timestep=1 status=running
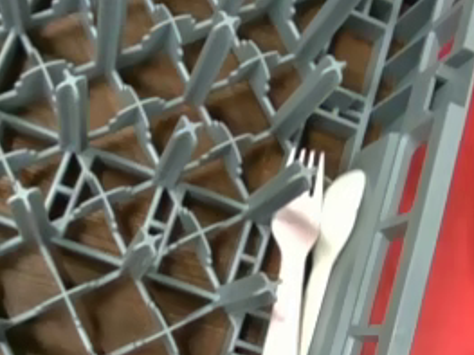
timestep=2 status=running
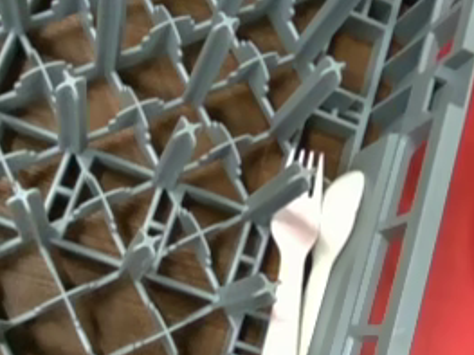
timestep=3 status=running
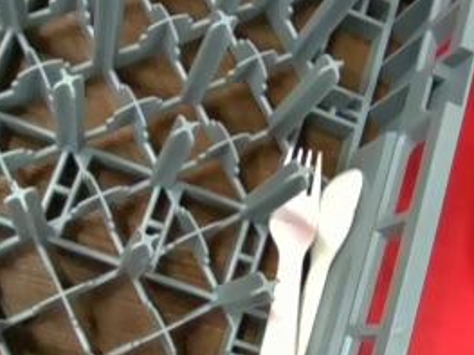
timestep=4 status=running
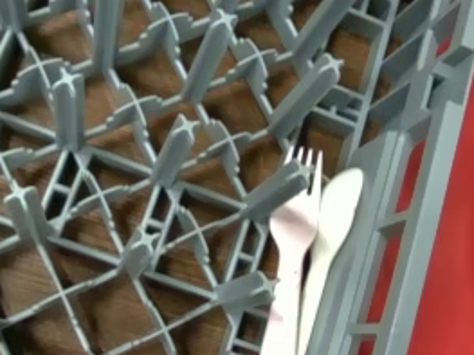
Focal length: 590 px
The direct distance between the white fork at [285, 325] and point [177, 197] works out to 8.9cm.
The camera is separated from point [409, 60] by 34.7cm.
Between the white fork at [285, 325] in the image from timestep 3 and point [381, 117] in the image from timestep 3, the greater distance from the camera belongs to point [381, 117] in the image from timestep 3.
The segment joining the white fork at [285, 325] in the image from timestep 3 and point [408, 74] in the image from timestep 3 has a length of 15.3cm.
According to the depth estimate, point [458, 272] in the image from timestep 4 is 36.2cm from the camera.
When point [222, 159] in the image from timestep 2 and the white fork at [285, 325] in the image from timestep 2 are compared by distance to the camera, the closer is the white fork at [285, 325] in the image from timestep 2.
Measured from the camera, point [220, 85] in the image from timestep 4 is 34.4cm away.
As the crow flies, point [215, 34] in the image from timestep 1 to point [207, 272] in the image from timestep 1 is 12.2cm.
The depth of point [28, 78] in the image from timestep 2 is 30.1cm.
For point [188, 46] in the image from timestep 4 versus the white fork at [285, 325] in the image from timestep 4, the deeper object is point [188, 46] in the image from timestep 4.
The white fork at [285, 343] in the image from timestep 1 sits 28.3cm from the camera.
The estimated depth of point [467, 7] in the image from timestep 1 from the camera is 29.7cm.
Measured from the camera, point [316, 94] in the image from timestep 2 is 29.3cm away.
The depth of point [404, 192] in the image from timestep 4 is 32.0cm.
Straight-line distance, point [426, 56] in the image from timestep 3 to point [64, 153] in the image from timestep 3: 19.7cm.
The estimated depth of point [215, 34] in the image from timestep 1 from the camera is 26.7cm.
